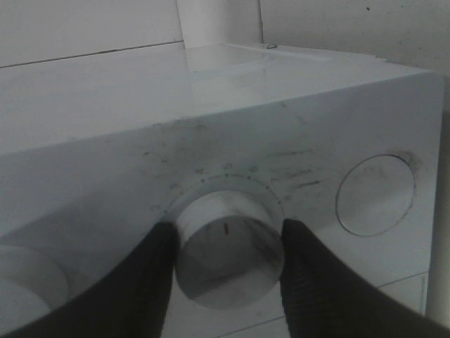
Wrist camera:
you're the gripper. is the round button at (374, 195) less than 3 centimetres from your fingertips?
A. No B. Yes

A

